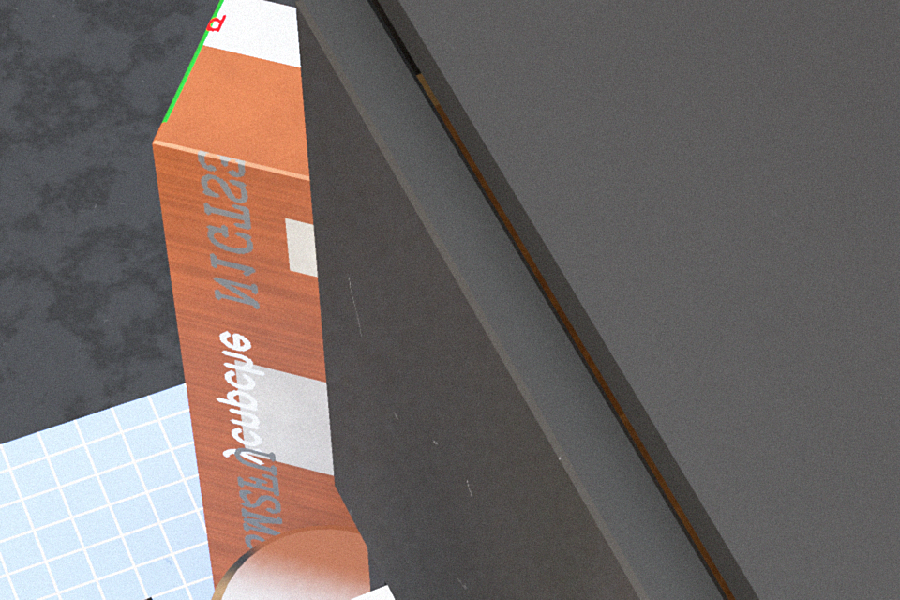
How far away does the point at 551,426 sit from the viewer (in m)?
0.531

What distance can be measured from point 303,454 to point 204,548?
109mm

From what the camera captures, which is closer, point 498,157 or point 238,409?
point 498,157

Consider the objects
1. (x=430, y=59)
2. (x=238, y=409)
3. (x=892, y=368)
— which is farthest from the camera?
(x=238, y=409)

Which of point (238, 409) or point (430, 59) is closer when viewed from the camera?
point (430, 59)

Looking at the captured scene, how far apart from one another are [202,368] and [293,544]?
6.3 centimetres

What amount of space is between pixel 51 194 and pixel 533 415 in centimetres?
183.1

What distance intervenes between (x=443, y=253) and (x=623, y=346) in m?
0.041

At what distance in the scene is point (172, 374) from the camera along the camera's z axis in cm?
224.7

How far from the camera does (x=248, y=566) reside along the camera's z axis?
952 mm

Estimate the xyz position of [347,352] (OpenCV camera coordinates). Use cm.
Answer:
(-1.9, 1.0, 64.8)

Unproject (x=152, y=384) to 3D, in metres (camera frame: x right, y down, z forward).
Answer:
(-0.196, 0.056, 2.242)

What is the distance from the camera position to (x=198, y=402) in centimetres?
100.0

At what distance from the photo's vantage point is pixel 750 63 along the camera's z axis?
1.836ft

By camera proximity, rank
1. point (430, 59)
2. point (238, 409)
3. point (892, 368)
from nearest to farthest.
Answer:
1. point (892, 368)
2. point (430, 59)
3. point (238, 409)

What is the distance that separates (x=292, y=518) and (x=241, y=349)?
0.276 feet

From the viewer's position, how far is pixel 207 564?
109.7cm

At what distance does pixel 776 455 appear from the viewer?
51.3 cm

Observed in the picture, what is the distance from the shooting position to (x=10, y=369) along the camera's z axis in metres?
2.251

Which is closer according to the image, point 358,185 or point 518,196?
point 518,196

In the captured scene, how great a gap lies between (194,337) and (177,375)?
1278 millimetres

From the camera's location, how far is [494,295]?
1.792 ft

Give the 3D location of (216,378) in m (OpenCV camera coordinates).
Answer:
(-0.068, 0.023, 0.986)
